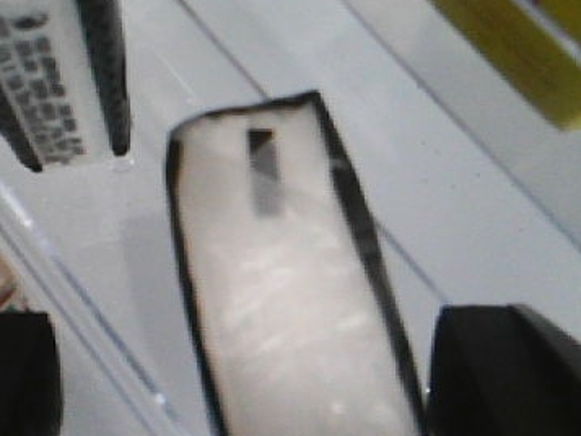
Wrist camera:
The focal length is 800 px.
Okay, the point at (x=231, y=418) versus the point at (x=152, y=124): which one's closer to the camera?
point at (x=231, y=418)
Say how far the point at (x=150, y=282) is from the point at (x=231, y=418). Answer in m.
0.156
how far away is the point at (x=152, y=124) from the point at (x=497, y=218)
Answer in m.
0.121
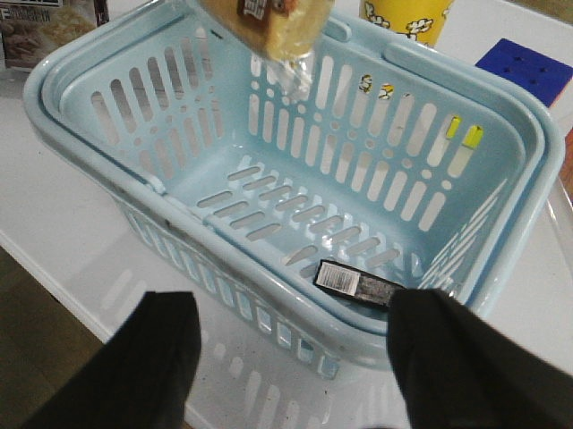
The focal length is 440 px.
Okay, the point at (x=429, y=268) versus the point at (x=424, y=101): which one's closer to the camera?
point at (x=424, y=101)
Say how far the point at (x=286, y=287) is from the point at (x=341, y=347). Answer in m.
0.037
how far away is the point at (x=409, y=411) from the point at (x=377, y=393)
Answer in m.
0.297
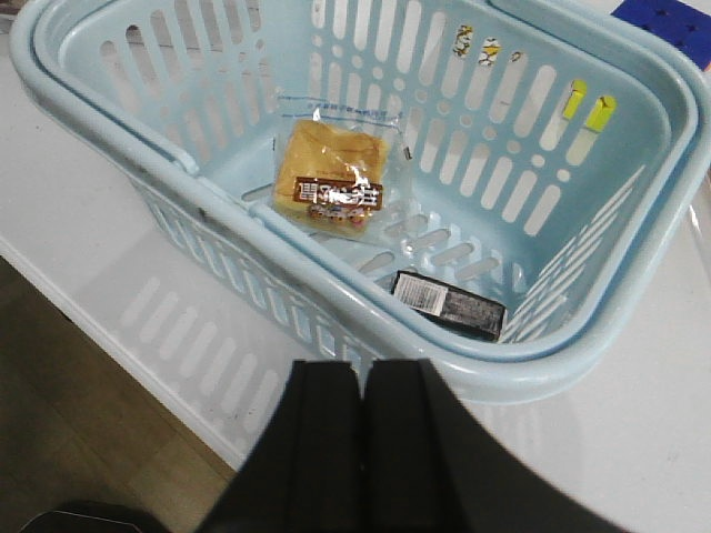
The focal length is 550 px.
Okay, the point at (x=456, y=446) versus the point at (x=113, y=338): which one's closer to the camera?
point at (x=456, y=446)
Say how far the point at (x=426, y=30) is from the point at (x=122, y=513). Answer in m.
1.040
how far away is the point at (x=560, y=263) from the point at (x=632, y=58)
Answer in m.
0.118
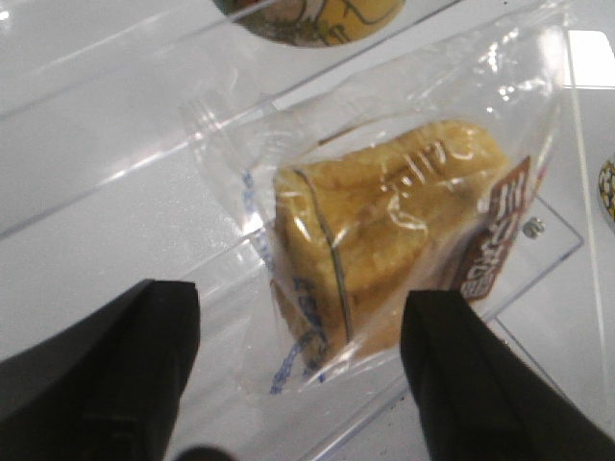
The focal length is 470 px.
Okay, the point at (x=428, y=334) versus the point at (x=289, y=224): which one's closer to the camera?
point at (x=428, y=334)
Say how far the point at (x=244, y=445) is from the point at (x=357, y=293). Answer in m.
0.171
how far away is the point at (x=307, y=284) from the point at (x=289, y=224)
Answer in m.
0.018
